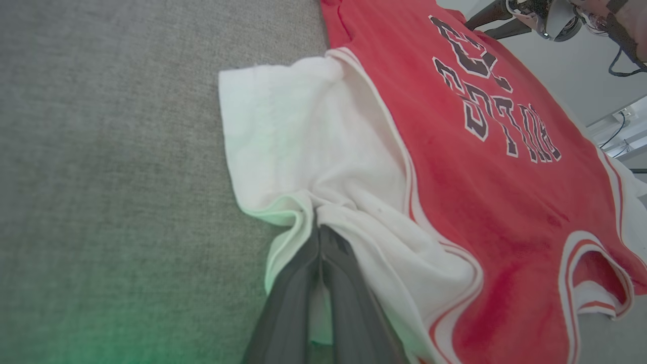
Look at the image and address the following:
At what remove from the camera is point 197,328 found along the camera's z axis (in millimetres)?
70

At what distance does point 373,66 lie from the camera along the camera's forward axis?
14.1 cm

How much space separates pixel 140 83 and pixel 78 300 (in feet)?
0.23

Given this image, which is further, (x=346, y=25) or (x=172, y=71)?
(x=346, y=25)

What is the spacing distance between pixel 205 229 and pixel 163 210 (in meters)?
0.01

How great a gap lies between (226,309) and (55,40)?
0.11m

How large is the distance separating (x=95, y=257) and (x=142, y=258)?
12 millimetres

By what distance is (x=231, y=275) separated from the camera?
7.7 centimetres

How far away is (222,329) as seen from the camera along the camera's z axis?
2.86 inches

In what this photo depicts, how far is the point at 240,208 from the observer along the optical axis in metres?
0.08

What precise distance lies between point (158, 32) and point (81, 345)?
0.343ft

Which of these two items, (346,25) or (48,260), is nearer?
(48,260)

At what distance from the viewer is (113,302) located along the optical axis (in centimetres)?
6.5

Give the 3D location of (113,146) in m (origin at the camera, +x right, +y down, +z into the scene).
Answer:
(-0.065, -0.009, 0.075)

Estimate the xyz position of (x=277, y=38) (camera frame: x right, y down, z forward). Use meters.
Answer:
(-0.020, -0.062, 0.111)

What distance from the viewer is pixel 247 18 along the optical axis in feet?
0.36

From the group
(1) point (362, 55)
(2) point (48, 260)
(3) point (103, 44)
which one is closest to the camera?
(2) point (48, 260)

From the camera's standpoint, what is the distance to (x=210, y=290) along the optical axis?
0.07 metres

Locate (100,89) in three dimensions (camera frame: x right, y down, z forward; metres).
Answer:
(-0.074, -0.028, 0.079)

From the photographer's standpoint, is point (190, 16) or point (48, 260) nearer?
point (48, 260)

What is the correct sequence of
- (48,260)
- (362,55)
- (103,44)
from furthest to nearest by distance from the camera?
(362,55) → (103,44) → (48,260)

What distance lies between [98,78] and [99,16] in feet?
0.09

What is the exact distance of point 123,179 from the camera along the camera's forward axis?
0.07m
